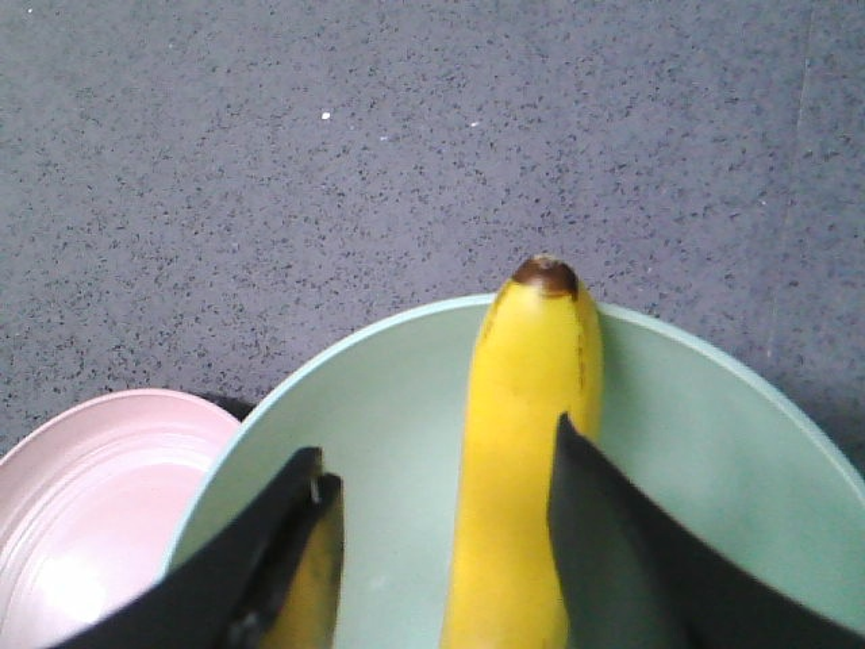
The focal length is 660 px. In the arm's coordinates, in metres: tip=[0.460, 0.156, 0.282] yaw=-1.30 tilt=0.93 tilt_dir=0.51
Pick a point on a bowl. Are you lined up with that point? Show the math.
Bowl: pixel (702, 404)
Where the gripper would land if lowered vertically: (579, 605)
Error right in the picture ≈ 0.051 m
Error up in the picture ≈ 0.041 m
Picture right, in the arm's axes = (cos(yaw), sin(yaw)) = (cos(-1.30), sin(-1.30)) = (0.267, -0.964)
Picture up, in the arm's axes = (-sin(yaw), cos(yaw)) = (0.964, 0.267)
Move = error right * picture right + error up * picture up = 0.051 * (0.267, -0.964) + 0.041 * (0.964, 0.267) = (0.053, -0.038) m
New position = tip + move = (0.460, 0.156) + (0.053, -0.038) = (0.513, 0.118) m
Length of the move = sqrt(0.053^2 + (-0.038)^2) = 0.065 m
Lined up (within 0.02 m)? 0.065 >= 0.02, so no
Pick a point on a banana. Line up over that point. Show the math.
Banana: pixel (529, 434)
Where the gripper would land if lowered vertically: (579, 605)
Error right in the picture ≈ 0.005 m (measured in the arm's xy plane; from this camera angle, the point appears left of the landing spot)
Error up in the picture ≈ 0.030 m
Picture right, in the arm's axes = (cos(yaw), sin(yaw)) = (cos(-1.30), sin(-1.30)) = (0.267, -0.964)
Picture up, in the arm's axes = (-sin(yaw), cos(yaw)) = (0.964, 0.267)
Move = error right * picture right + error up * picture up = 0.005 * (0.267, -0.964) + 0.030 * (0.964, 0.267) = (0.030, 0.003) m
New position = tip + move = (0.460, 0.156) + (0.030, 0.003) = (0.490, 0.159) m
Length of the move = sqrt(0.030^2 + 0.003^2) = 0.030 m
Already lined up (within 0.02 m)? 0.030 >= 0.02, so no
